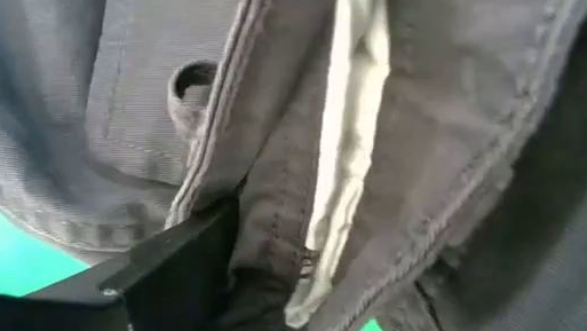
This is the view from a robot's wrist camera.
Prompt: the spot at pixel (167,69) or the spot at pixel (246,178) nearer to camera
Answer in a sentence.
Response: The spot at pixel (246,178) is in front.

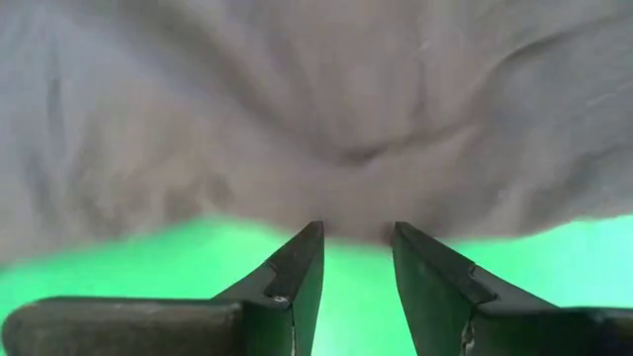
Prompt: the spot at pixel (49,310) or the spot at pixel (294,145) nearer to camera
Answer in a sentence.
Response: The spot at pixel (49,310) is in front.

